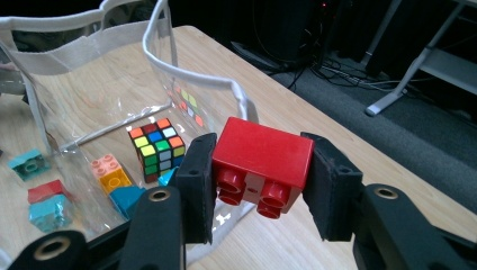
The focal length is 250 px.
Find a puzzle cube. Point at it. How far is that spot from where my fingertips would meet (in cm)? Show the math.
Where the fingertips would meet: pixel (257, 149), depth ≈ 11.2 cm
Puzzle cube: pixel (158, 143), depth ≈ 31.1 cm
Ahead = object depth − fingertip depth = 31.1 − 11.2 = 19.9 cm
Right of the fingertips ≈ -11.1 cm
Down from the fingertips ≈ 0.4 cm
Straight-line distance = √(ahead² + right² + down²) = √(19.9² + (-11.1)² + 0.4²) = 22.8 cm
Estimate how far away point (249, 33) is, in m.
1.777
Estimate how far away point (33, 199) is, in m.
0.268
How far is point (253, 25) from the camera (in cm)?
168.8
